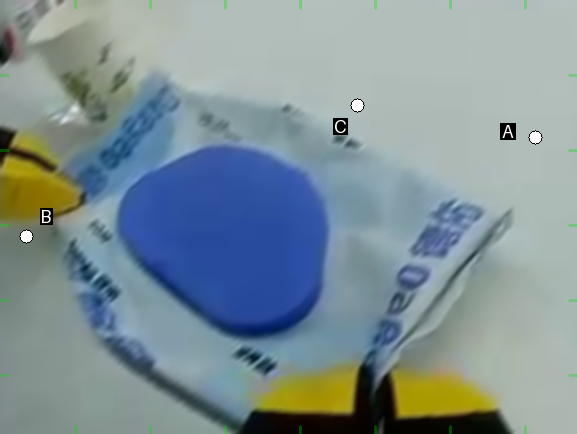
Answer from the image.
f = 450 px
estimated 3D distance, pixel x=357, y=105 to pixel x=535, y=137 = 9 centimetres.
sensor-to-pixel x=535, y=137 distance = 18 centimetres.
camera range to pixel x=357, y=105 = 23 centimetres.
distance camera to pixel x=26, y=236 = 24 centimetres.
